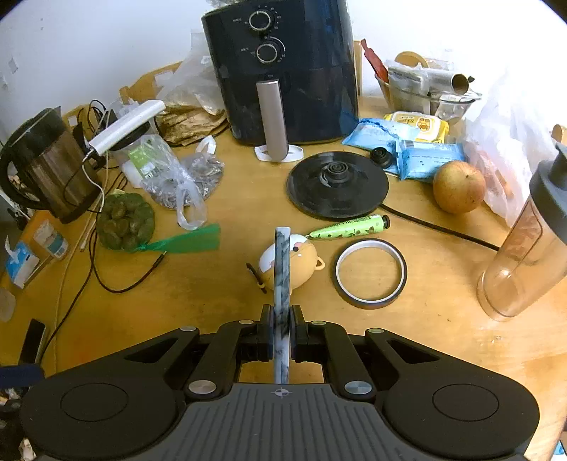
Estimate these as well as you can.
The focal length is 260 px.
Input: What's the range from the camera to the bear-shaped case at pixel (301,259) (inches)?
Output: About 9.6 inches.
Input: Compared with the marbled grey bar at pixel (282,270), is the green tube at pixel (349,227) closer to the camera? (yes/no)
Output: No.
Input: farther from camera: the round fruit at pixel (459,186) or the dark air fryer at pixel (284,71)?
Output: The dark air fryer.
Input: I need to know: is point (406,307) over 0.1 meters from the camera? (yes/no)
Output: Yes.
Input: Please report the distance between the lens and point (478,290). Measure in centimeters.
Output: About 21.3 centimeters.
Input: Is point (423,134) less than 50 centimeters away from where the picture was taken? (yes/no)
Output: Yes.
